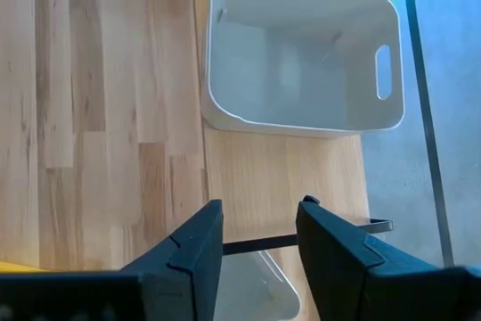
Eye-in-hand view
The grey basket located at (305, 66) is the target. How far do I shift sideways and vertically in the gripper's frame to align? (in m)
0.076 meters right, then 0.040 meters up
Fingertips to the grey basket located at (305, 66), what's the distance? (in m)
Around 0.284 meters
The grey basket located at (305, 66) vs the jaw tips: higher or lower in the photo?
Higher
